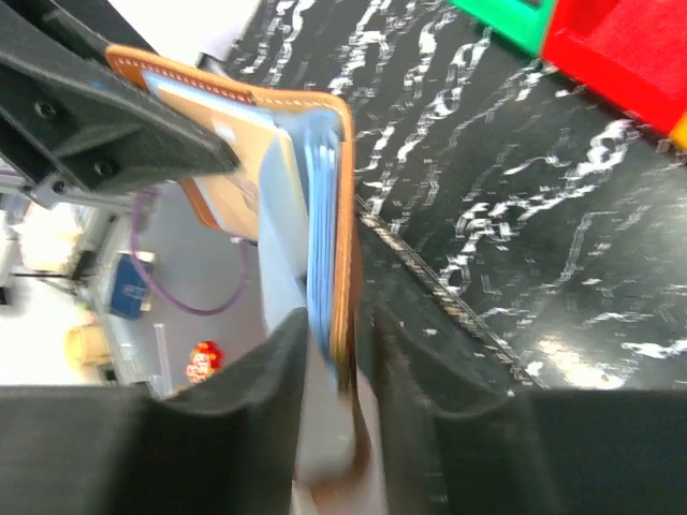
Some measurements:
Input: Check which of the surface at (209, 243) and the surface at (82, 258) is farther from the camera.
[A] the surface at (82, 258) [B] the surface at (209, 243)
Output: A
Input: From this vantage point, how far off is the surface at (360, 33)?
[A] 50 cm [B] 30 cm
Output: A
Input: What's the depth to the surface at (203, 294)?
[A] 14 cm [B] 67 cm [C] 24 cm [D] 40 cm
Output: B
Input: What's the camera depth reading for the surface at (149, 363)?
[A] 75 cm [B] 127 cm
Output: A
Input: Is the surface at (453, 117) nearer than 20 cm to the camera or not?
[A] No [B] Yes
Output: A
